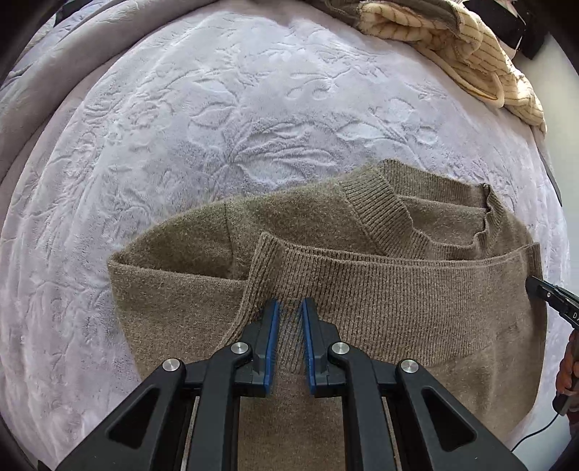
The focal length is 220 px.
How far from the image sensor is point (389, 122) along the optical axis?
0.140 metres

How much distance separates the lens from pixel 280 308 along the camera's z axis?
0.105 metres

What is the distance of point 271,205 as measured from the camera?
0.115 metres

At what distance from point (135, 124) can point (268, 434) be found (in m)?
0.218

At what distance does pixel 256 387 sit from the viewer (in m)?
0.060

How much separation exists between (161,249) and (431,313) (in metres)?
0.157

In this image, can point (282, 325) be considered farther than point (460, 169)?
No

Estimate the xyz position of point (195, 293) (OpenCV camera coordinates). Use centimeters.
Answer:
(-4.7, 2.4, 10.4)

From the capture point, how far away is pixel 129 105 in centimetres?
11.9

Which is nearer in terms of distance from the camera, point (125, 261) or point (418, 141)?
point (125, 261)

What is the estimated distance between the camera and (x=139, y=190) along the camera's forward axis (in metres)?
0.114

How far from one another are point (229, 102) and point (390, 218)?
0.130 meters

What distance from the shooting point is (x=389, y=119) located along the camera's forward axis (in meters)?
0.141

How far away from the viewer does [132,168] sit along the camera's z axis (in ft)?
0.376

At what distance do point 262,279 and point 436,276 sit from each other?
0.102 metres

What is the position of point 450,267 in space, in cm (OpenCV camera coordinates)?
(10.3, 1.5, 11.5)

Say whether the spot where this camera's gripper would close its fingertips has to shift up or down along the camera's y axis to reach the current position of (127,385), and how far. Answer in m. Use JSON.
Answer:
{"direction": "down", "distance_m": 0.057}

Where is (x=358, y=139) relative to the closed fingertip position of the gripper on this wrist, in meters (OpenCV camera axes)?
(0.048, -0.106, 0.005)

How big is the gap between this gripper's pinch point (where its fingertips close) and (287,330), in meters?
0.029

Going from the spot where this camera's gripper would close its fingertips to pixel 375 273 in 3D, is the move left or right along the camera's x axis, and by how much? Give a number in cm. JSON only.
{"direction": "right", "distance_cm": 4.5}

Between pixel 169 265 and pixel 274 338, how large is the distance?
69 mm

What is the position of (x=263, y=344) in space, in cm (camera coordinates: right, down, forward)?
(-0.9, 3.7, 7.6)

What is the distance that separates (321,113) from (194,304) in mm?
144

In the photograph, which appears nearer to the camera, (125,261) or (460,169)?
(125,261)

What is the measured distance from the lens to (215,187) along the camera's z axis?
12.1 centimetres
